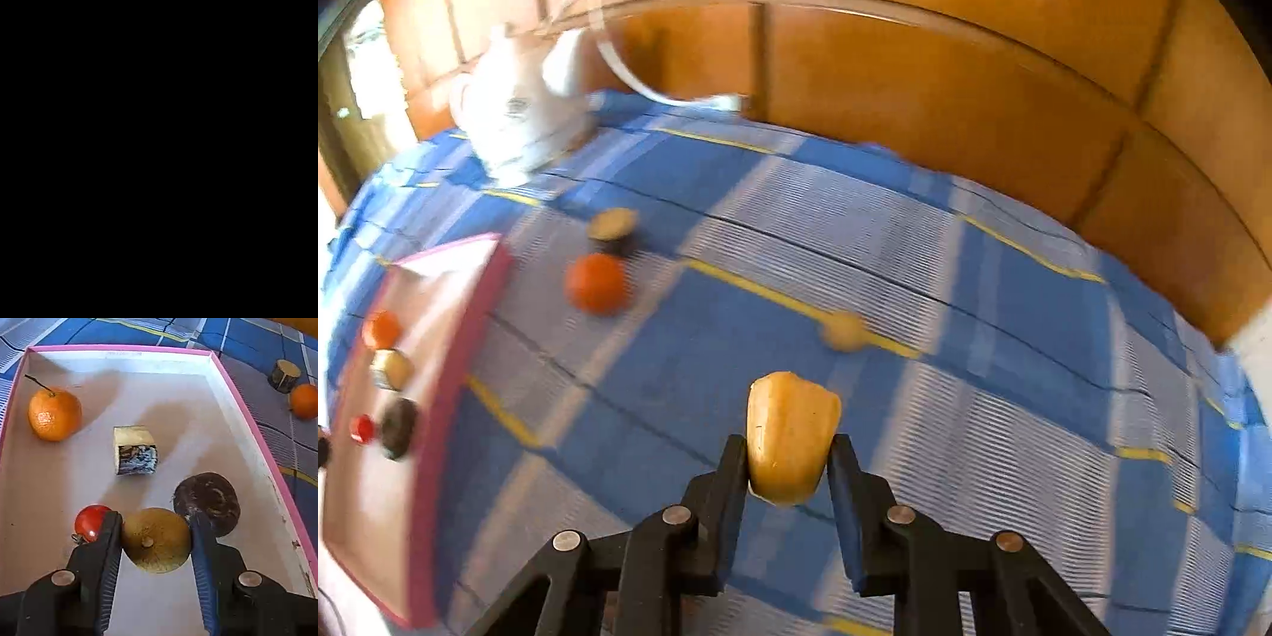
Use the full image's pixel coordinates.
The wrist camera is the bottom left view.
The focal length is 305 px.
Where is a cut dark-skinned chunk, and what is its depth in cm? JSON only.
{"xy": [134, 452], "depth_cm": 19.3}
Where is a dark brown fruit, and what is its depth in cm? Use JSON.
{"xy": [208, 499], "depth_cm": 18.0}
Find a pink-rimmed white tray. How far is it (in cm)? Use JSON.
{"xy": [223, 426], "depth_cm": 26.5}
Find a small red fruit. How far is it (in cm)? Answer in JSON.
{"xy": [91, 520], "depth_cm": 16.1}
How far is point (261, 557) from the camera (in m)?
0.185
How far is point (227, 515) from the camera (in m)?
0.175
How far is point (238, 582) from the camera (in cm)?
7.5
